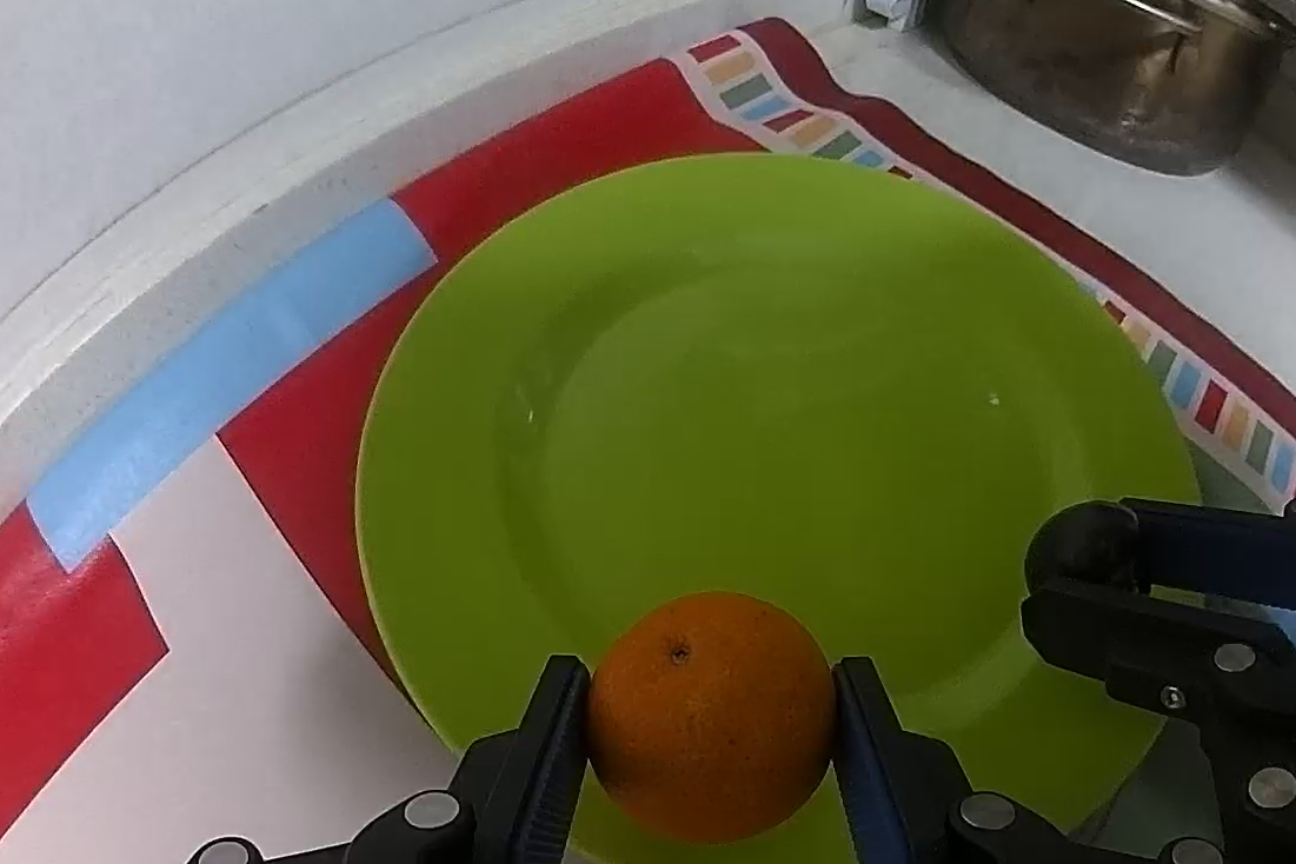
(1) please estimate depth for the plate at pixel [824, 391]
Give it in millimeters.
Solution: In camera coordinates, the plate at pixel [824, 391] has a depth of 196 millimeters.
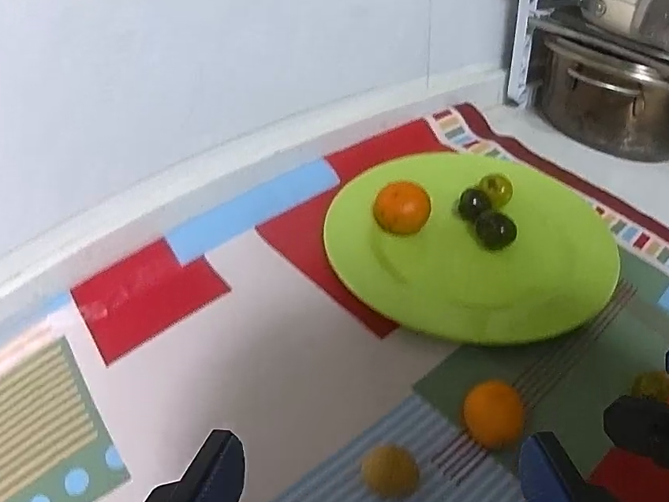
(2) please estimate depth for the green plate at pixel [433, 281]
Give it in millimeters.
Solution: In camera coordinates, the green plate at pixel [433, 281] has a depth of 332 millimeters.
